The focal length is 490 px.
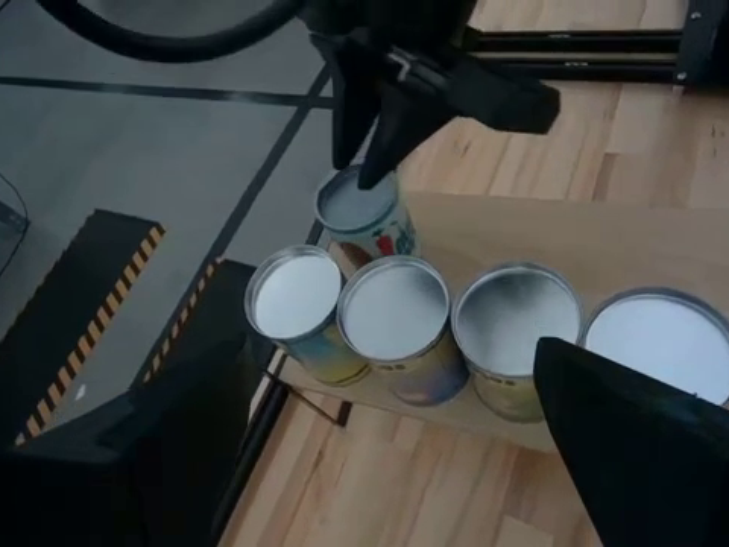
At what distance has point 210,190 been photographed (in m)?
2.09

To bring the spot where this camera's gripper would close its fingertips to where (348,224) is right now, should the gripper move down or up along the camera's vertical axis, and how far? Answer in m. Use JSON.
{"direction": "up", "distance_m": 0.056}

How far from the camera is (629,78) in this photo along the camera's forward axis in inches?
24.59

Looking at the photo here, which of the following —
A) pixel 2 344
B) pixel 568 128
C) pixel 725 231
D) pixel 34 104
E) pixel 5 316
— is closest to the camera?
pixel 725 231

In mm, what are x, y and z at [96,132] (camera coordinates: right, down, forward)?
(-1461, -765, 2656)

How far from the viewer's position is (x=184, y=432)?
7.0cm

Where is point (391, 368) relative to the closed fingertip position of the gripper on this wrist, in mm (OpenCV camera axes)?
(6, 35, 175)

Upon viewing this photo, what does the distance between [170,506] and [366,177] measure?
0.25m

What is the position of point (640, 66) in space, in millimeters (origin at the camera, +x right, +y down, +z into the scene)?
(344, -259, 614)

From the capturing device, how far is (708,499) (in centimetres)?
6.2

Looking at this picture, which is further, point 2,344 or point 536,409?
point 2,344

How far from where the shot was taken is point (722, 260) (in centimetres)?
33.7

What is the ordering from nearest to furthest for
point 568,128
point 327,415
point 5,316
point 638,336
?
point 638,336 < point 327,415 < point 568,128 < point 5,316

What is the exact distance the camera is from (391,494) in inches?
18.50

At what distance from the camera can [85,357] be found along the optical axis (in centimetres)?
175.1

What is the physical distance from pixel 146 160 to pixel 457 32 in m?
2.42

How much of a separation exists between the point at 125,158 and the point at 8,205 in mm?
678

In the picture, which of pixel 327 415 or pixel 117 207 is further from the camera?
pixel 117 207

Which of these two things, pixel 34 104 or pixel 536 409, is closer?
pixel 536 409

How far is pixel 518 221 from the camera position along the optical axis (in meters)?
0.40

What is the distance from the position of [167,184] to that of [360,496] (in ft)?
6.67

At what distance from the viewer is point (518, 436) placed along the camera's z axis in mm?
322

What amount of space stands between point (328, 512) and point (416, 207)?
1.009 feet

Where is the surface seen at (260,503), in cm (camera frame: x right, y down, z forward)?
(-10.8, 23.8, 50.3)

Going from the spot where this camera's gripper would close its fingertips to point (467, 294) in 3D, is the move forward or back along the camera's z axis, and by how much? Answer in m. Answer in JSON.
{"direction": "forward", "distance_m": 0.166}

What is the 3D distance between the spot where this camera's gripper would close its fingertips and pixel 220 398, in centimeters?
4.3

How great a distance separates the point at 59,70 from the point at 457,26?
3.83 meters
